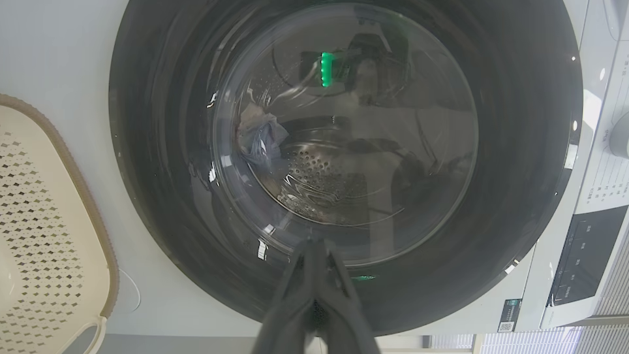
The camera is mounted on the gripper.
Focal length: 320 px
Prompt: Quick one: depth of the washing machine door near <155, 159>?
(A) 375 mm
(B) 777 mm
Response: A

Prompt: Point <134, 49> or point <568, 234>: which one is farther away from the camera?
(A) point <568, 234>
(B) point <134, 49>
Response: A

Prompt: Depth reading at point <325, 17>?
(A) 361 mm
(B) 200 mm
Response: A

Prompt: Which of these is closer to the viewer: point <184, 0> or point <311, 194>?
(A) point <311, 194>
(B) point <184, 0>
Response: B

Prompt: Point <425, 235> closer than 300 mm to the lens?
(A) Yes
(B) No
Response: B

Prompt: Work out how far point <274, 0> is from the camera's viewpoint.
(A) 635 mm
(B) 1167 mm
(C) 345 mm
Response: C

